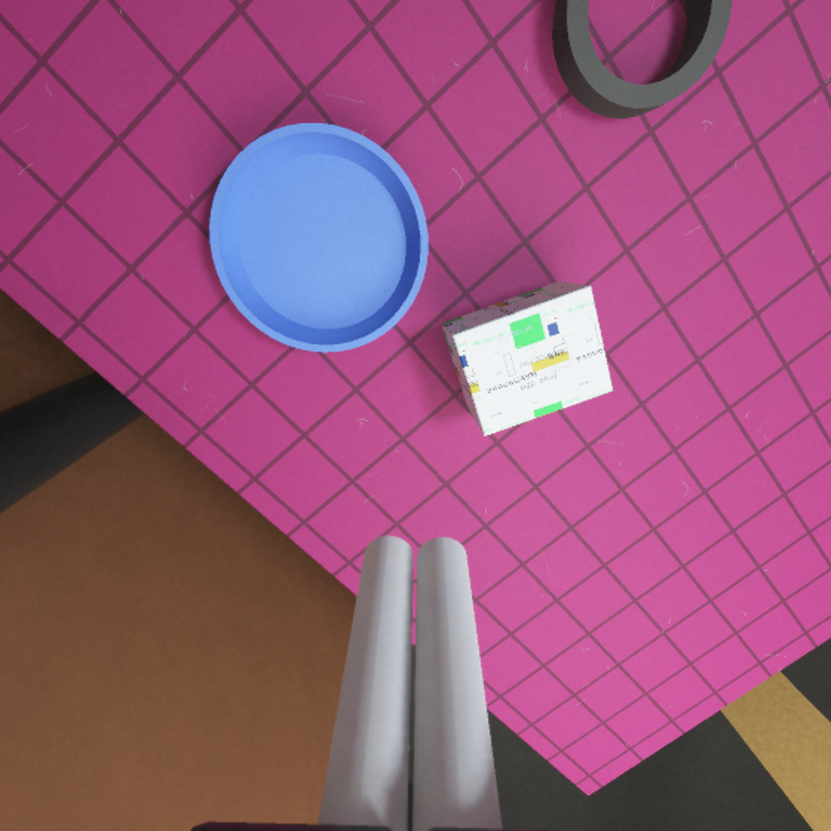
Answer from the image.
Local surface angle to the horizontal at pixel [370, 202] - 0°
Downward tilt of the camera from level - 71°
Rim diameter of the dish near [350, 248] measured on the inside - 13.0 cm
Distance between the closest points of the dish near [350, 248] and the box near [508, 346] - 2.8 cm
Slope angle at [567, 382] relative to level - 0°
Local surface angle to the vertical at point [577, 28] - 90°
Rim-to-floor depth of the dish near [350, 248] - 1.8 cm
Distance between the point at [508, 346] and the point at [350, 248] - 12.7 cm
